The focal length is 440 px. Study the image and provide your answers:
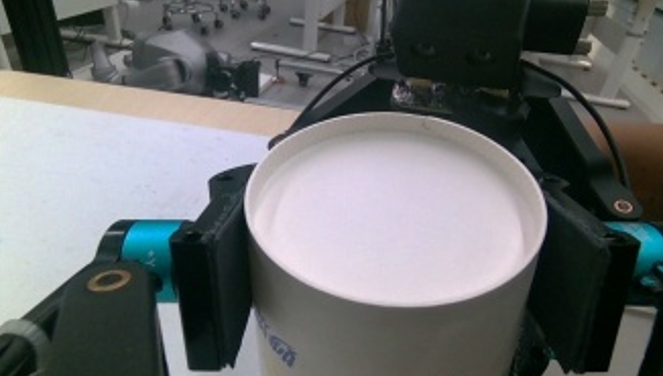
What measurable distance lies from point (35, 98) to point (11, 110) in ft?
0.201

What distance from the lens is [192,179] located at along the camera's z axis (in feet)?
1.284

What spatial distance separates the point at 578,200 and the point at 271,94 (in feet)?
6.900

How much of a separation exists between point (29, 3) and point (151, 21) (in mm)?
2115

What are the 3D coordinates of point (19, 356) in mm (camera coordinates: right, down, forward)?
(-43, 23, 61)

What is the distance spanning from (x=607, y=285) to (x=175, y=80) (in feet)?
6.339

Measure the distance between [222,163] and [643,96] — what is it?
3181 millimetres

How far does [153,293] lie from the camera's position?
2.65 inches

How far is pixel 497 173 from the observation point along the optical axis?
96 mm

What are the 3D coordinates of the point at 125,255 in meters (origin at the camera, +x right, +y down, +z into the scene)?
(-0.039, 0.013, 0.083)

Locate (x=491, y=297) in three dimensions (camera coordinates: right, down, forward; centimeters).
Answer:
(2.6, 1.8, 7.2)

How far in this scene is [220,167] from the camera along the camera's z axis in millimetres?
412

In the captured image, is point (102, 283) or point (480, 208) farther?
point (480, 208)

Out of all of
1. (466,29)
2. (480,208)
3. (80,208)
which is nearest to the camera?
(480,208)

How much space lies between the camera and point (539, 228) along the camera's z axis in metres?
0.079

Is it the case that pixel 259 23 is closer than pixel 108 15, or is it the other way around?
pixel 108 15

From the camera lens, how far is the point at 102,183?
374 mm

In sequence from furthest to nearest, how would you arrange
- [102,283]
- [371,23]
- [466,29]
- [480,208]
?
[371,23], [466,29], [480,208], [102,283]

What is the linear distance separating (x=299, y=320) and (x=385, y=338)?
1.6cm

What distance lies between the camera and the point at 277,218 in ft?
0.289

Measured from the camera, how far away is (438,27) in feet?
0.449

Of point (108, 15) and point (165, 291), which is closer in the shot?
point (165, 291)

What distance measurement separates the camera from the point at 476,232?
84mm
